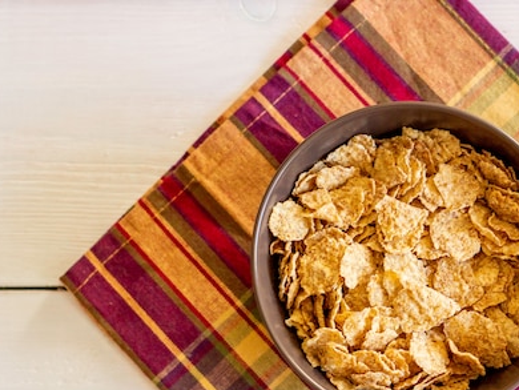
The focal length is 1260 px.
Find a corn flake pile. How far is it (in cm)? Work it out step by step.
Location: (407, 264)
Edge pixels: (317, 163), (501, 368)
Size in pixels = √((501 − 317)² + (368 − 163)²) = 275 px
Actual size ≈ 13.4 cm
Depth = focal length × actual size ÷ size in pixels = 1260 × 13.4 ÷ 275 = 61.4 cm
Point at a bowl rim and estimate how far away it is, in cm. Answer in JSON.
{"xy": [272, 301], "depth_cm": 61.0}
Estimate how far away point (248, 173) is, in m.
0.652
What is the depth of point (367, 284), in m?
0.614
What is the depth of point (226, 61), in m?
0.666
